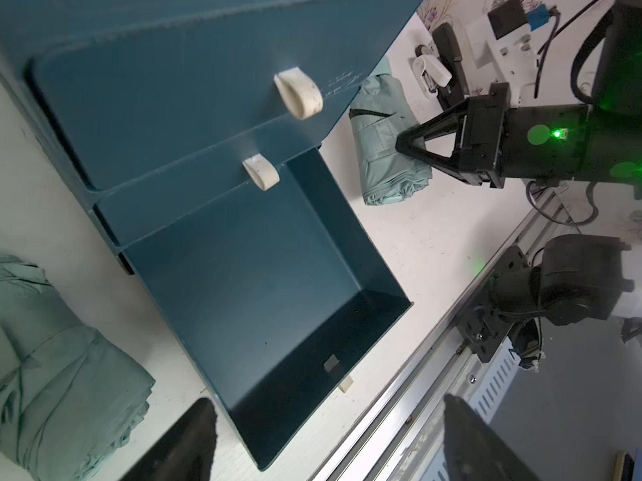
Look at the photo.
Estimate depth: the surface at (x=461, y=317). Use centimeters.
I'd estimate 39.4 cm.
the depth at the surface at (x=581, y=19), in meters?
About 0.487 m from the camera.
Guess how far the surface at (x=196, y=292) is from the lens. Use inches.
Depth: 10.9 in.
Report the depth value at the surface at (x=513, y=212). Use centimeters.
About 53.1 cm from the camera.
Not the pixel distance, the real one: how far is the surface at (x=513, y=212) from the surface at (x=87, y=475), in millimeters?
628 mm or so.
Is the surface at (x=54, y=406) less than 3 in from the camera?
No.
